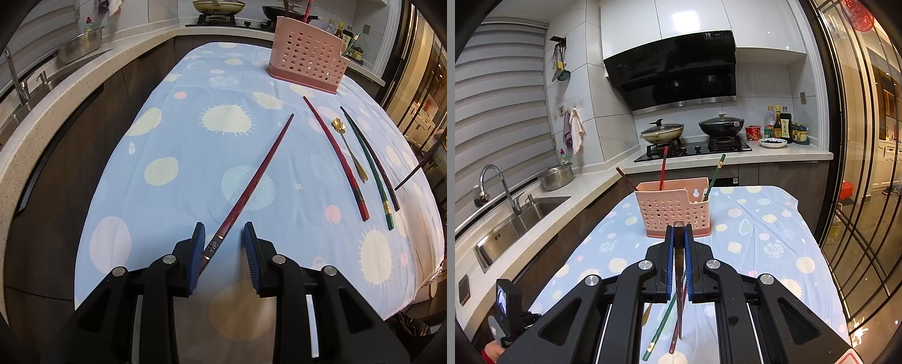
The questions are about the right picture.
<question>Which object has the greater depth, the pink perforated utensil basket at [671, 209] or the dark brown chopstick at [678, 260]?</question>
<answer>The pink perforated utensil basket.</answer>
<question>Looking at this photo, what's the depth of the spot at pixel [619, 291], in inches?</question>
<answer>2.3in.</answer>
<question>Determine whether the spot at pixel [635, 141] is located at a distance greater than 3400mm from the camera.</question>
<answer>No.</answer>
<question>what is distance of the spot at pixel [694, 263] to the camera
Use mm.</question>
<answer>80mm.</answer>
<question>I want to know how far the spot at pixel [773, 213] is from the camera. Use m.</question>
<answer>0.491m.</answer>
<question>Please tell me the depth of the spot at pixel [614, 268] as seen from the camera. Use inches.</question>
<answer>14.9in.</answer>
